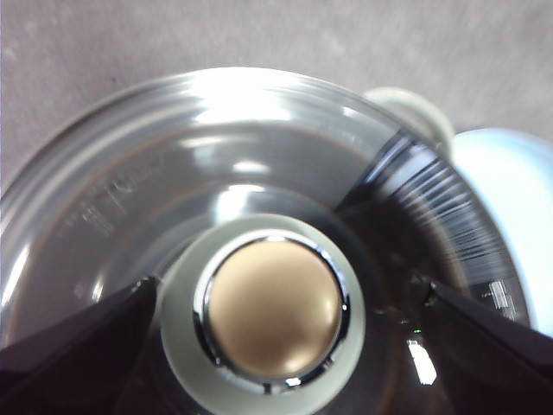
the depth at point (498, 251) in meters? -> 0.192
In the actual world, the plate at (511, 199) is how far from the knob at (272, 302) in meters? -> 0.323
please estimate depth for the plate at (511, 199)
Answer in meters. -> 0.358
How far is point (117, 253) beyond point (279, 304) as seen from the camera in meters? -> 0.069
